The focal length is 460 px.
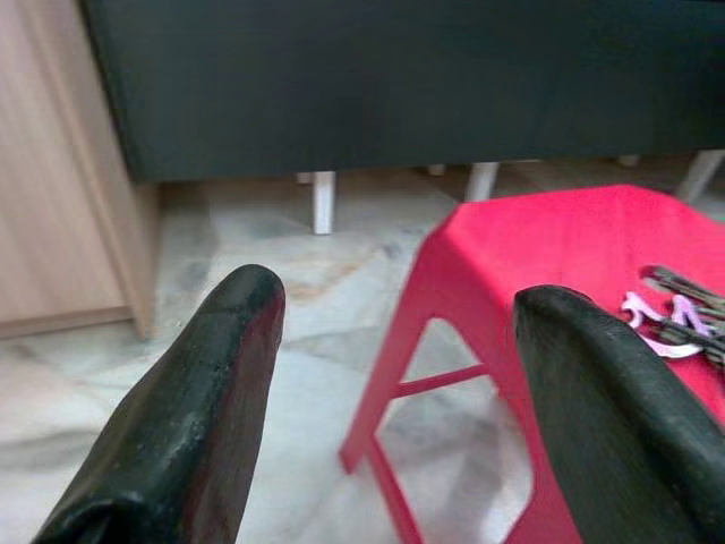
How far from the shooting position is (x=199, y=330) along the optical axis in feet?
0.233

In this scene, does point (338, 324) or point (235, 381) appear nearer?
point (235, 381)

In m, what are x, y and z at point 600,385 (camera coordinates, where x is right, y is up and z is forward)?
(0.036, -0.017, 0.068)

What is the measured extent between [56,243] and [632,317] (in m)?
0.702

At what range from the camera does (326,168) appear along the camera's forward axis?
0.887 m

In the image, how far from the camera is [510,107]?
907mm

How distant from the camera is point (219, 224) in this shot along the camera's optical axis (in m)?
1.097

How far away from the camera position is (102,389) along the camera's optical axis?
2.429 feet

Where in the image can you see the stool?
(534, 249)

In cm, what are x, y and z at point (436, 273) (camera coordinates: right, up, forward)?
(6.4, 0.0, 38.9)

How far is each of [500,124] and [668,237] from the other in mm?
596

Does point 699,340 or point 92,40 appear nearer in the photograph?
point 699,340

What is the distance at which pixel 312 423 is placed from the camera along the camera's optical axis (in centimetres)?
72.7

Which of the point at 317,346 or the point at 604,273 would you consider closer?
the point at 604,273

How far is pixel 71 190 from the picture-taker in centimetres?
60.2

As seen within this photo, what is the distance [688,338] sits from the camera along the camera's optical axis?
28.4 cm

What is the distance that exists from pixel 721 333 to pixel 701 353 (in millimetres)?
21

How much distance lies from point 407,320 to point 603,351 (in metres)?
0.382
